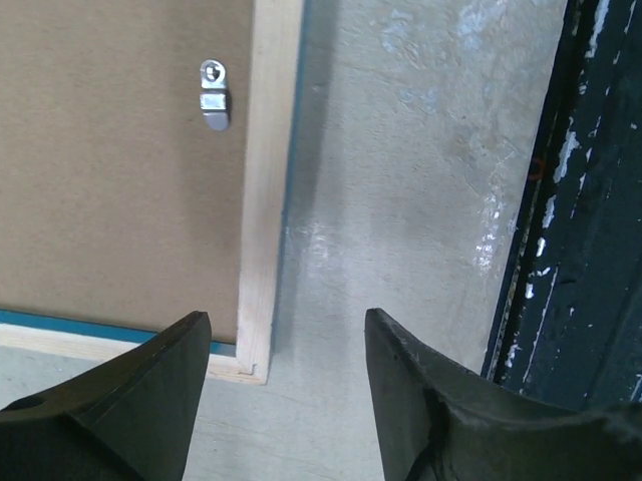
[request] Give the depth of the point at (281,160) relative to the camera. Measure in mm. Just the number.
[reply] 159
[request] Please report the distance between the lens and the point at (539,71). Measure in mm. Just the number.
[reply] 146
[request] If I'm looking through this camera, how far away is the point at (344,96) in mm? Just the number.
[reply] 151
[request] Please report the distance between the lens and the point at (51,154). Measure in mm. Just the number.
[reply] 163
[request] Is it more than 88 mm from the camera to the point at (22,285)? Reply YES or NO.
[reply] YES
[request] camera to the point at (559,40) distance pls
Measure in mm. Just the number.
[reply] 141
[request] Has the point at (87,68) got more than 230 mm of space between it and the camera? Reply YES or NO.
[reply] NO
